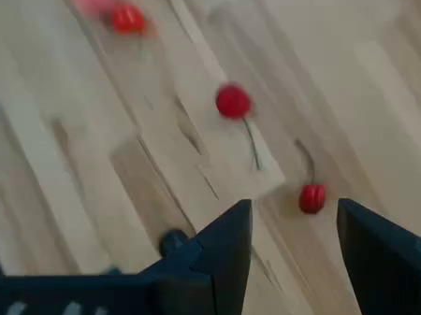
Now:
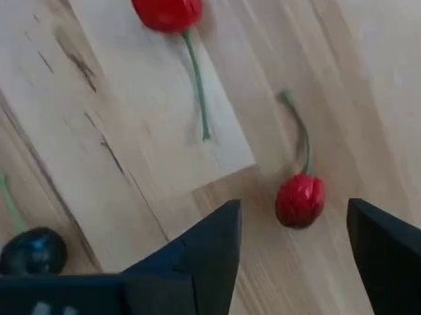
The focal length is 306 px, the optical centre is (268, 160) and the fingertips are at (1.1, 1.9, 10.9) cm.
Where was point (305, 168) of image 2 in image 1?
[312, 179]
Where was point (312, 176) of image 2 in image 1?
[316, 183]
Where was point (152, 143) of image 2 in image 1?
[229, 176]
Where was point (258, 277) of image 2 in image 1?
[294, 246]
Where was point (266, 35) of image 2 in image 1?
[285, 113]
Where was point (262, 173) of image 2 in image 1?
[290, 186]
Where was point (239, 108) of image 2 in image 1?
[275, 152]
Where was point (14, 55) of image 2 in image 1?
[159, 139]
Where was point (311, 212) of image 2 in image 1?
[319, 205]
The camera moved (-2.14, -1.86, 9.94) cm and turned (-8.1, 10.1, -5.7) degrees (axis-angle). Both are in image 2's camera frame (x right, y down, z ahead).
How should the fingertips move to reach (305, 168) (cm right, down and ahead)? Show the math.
Match in image 1: (312, 179)
Lens distortion: small
With the camera's turn undone = (312, 179) rotated by (8.1, -10.1, 5.7) degrees = (258, 137)
Parallax in x = 258 - 305 = -47 px
Pixels from centre = 258 - 268 = -10 px
Depth = (focal length * move right - pixels from centre * move ahead) / parallax = (306 * (-2.14) - (-10) * 9.94) / (-47) = (-654.84 - (-99.4)) / (-47) = -555.44 / (-47) = 11.8 cm
Right of the camera = (x - centre x) * depth / focal length = (305 - 268) * 11.8 / 306 = 1.4 cm
Down from the camera = (y - centre y) * depth / focal length = (168 - 160) * 11.8 / 306 = 0.3 cm
From the fingertips = (right, down, depth) - fingertips = (1.4, 0.3, 11.8) - (1.1, 1.9, 10.9) = (0.3, -1.6, 0.9) cm
Is that point where the fingertips would close? maybe
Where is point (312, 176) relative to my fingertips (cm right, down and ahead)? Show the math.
Match in image 1: (316, 183)
Lens distortion: small
With the camera's turn undone = (316, 183) rotated by (8.1, -10.1, 5.7) degrees = (261, 142)
Parallax in x = 261 - 312 = -51 px
Pixels from centre = 261 - 268 = -7 px
Depth = (focal length * move right - pixels from centre * move ahead) / parallax = (306 * (-2.14) - (-7) * 9.94) / (-51) = (-654.84 - (-69.58)) / (-51) = -585.26 / (-51) = 11.5 cm
Right of the camera = (x - centre x) * depth / focal length = (312 - 268) * 11.5 / 306 = 1.7 cm
Down from the camera = (y - centre y) * depth / focal length = (176 - 160) * 11.5 / 306 = 0.6 cm
From the fingertips = (right, down, depth) - fingertips = (1.7, 0.6, 11.5) - (1.1, 1.9, 10.9) = (0.6, -1.3, 0.6) cm
Is that point where the fingertips would close? maybe
